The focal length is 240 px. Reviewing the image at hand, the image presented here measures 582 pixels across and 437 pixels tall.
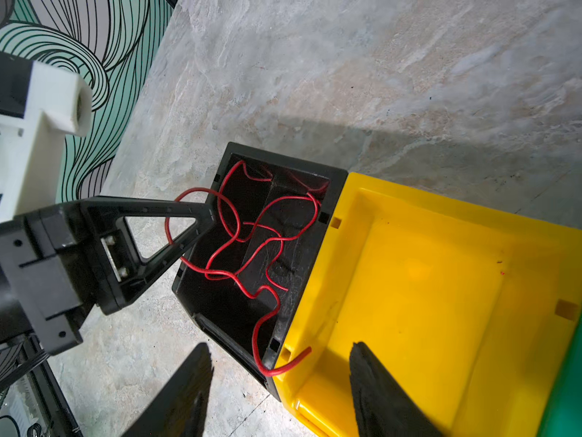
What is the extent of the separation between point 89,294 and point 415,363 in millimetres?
227

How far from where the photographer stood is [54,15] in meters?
0.392

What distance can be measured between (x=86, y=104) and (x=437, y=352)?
0.293m

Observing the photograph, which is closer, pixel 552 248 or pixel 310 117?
pixel 552 248

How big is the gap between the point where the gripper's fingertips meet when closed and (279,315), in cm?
7.8

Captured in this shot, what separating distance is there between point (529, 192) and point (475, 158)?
41 mm

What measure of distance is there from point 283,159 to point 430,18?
208 millimetres

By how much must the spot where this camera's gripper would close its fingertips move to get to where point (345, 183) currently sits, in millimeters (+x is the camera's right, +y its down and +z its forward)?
(43, -72, 76)

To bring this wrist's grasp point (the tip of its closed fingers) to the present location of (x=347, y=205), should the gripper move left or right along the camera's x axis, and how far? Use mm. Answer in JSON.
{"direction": "right", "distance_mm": 44}

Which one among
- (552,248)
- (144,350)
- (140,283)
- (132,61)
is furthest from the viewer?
(132,61)

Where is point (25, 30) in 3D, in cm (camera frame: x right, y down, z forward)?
(-43.0, -28.4, 37.1)

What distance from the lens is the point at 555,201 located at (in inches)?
7.23

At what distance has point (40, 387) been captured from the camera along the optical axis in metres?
0.424

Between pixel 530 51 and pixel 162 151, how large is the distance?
0.460 m

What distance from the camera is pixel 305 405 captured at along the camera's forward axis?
0.606 ft

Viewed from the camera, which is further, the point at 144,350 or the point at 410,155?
the point at 144,350

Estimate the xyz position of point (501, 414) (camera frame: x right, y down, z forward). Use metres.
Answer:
(0.096, 0.084, 0.118)

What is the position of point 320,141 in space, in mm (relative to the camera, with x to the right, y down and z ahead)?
(33, -80, 275)

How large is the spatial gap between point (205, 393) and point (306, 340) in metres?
0.097

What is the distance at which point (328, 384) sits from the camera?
21.3cm

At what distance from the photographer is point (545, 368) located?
4.48 inches

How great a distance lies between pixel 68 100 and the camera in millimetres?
130

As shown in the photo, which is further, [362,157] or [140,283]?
[362,157]

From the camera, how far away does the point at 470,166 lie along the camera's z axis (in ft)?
0.689

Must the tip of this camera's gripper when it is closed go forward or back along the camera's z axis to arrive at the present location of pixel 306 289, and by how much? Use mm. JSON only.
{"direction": "forward", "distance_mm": 72}

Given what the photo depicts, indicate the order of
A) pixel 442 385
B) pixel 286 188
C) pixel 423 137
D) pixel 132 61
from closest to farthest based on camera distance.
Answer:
pixel 442 385 → pixel 423 137 → pixel 286 188 → pixel 132 61

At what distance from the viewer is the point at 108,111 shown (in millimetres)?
495
